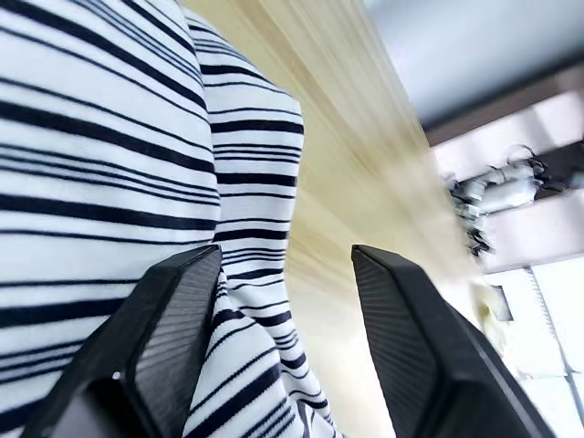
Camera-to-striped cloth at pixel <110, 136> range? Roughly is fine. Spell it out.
Eight centimetres.
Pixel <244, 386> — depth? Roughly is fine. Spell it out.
Eight centimetres.
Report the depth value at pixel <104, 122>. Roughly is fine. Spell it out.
Eight centimetres.
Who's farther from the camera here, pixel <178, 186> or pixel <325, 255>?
Pixel <325, 255>.
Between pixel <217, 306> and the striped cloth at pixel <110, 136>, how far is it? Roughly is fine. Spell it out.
Six centimetres.
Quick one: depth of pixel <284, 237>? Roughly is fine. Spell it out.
Thirteen centimetres.
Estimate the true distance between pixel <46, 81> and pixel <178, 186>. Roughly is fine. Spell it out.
Four centimetres.
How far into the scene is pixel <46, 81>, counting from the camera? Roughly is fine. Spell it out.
Seven centimetres.
